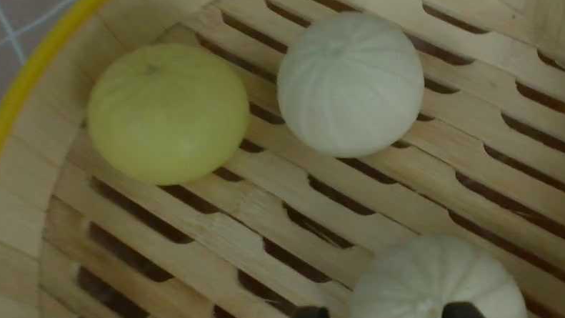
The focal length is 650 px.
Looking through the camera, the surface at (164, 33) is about 281 mm away.
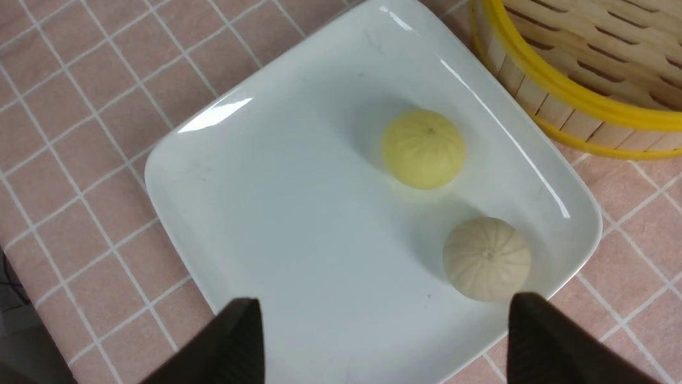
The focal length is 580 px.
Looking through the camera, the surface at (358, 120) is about 427 mm away.
